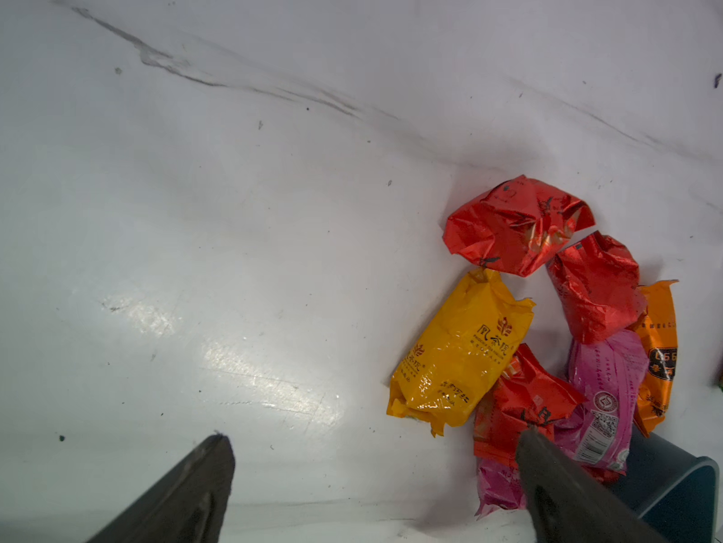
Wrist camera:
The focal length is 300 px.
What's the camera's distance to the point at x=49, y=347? around 14.0 cm
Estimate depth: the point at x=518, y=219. around 16.5 cm
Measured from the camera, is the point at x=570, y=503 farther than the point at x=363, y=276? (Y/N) N
